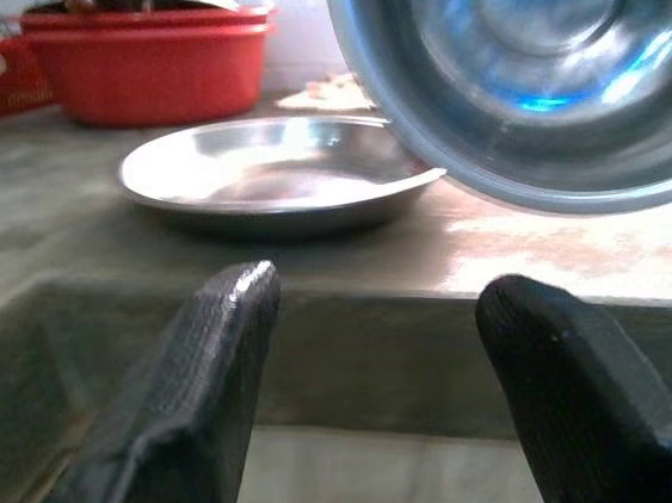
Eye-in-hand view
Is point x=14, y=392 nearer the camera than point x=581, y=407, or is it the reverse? point x=581, y=407
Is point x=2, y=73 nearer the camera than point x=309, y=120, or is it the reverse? point x=309, y=120
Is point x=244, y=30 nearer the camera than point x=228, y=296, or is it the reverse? point x=228, y=296
